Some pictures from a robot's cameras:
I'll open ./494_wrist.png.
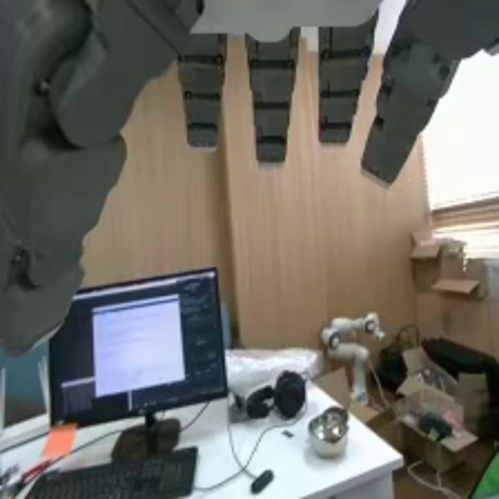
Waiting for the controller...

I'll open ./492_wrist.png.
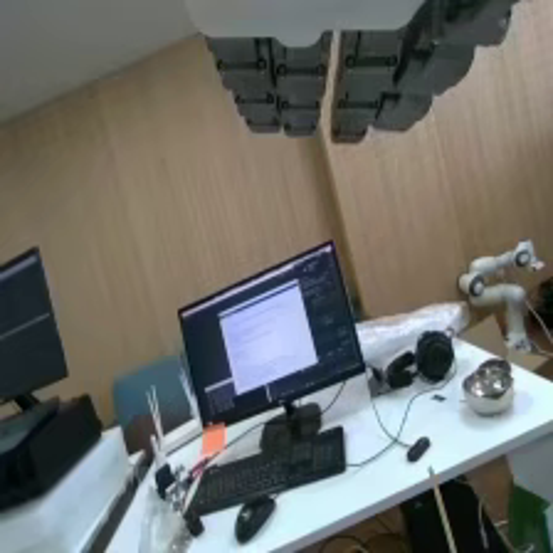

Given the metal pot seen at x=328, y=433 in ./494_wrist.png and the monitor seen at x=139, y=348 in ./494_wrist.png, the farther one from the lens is the monitor.
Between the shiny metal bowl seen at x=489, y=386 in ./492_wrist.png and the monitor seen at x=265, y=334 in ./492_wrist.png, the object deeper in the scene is the monitor.
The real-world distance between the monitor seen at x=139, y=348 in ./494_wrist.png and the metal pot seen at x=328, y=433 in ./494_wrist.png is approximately 24 inches.
